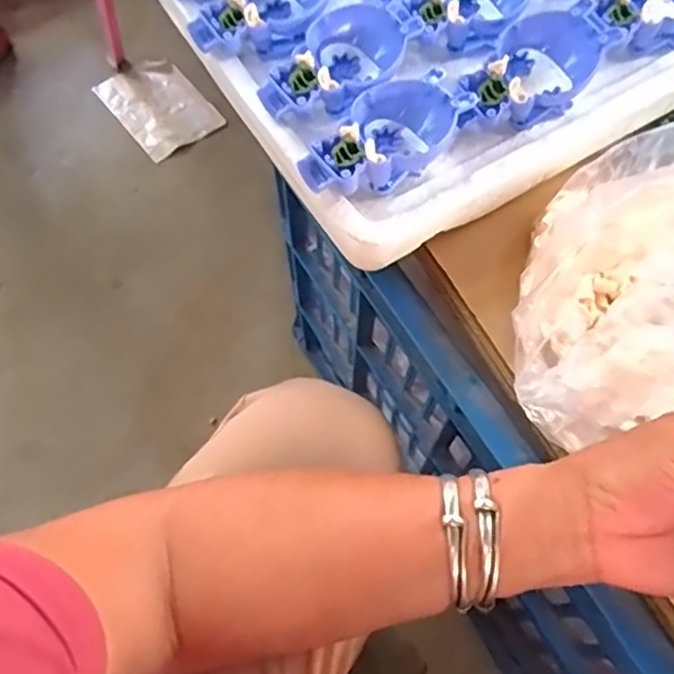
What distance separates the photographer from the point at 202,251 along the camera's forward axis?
89.8cm

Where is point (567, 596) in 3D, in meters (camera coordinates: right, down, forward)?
(0.167, 0.188, 0.458)

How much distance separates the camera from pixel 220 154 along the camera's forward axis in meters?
0.972

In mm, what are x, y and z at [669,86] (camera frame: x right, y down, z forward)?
(208, -157, 397)

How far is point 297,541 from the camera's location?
0.937 feet

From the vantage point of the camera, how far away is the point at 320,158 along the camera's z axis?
13.89 inches

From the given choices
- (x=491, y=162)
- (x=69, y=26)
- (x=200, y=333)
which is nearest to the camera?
(x=491, y=162)

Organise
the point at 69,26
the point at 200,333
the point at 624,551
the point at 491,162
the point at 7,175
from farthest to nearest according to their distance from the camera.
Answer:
the point at 69,26 → the point at 7,175 → the point at 200,333 → the point at 491,162 → the point at 624,551

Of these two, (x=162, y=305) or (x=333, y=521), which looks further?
(x=162, y=305)

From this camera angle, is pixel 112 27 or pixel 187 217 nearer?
pixel 187 217

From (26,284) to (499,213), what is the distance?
2.377 feet

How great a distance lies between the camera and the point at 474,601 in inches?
11.31

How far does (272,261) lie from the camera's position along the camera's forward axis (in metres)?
0.865

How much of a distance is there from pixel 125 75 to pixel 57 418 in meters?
0.598

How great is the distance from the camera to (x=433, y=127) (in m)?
0.358

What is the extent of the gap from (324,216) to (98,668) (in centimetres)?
24.5

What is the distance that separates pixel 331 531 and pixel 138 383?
605 millimetres

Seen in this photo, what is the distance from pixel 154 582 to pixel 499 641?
52.4cm

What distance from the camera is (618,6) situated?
1.327 ft

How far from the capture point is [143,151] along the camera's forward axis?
0.991 meters

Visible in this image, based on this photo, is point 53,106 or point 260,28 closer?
point 260,28

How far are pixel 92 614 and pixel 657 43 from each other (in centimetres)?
46.3

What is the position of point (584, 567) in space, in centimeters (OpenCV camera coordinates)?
(10.7, 9.9, 27.3)
